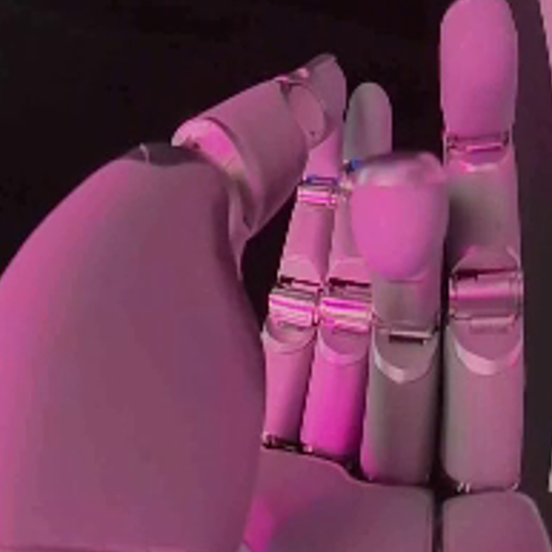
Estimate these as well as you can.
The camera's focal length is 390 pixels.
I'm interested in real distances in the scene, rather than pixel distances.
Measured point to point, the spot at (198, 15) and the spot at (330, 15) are 24.3 centimetres apart.
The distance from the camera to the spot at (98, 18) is 65.0 centimetres.
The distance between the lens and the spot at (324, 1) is 62.0 centimetres.
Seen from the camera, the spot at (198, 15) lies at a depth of 63.1 centimetres.
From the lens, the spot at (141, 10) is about 64.4 centimetres away.
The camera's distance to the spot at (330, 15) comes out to 61.5 centimetres.
